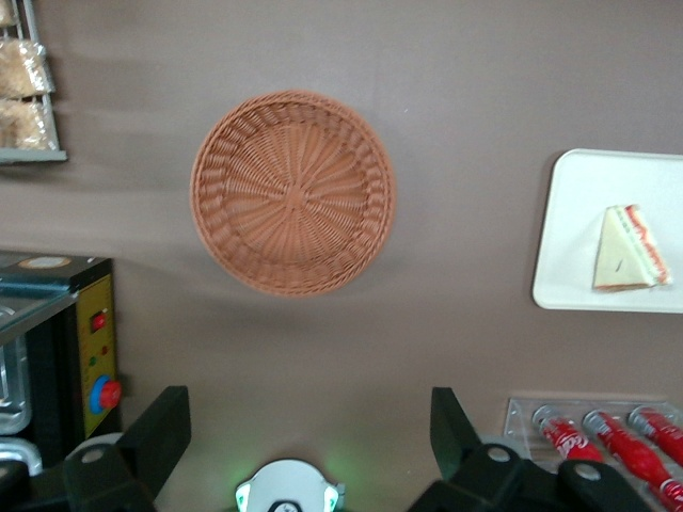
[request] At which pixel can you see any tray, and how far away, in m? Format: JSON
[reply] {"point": [576, 223], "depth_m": 0.681}
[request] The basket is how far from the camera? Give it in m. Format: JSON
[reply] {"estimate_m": 0.630}
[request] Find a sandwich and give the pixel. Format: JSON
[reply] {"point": [631, 250]}
